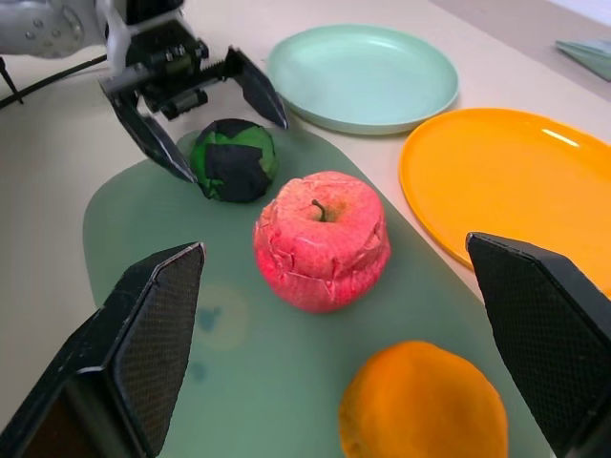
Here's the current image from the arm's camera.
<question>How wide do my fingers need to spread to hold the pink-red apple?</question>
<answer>around 2.9 inches</answer>
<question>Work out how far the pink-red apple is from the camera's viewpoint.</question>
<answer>around 7.4 inches</answer>
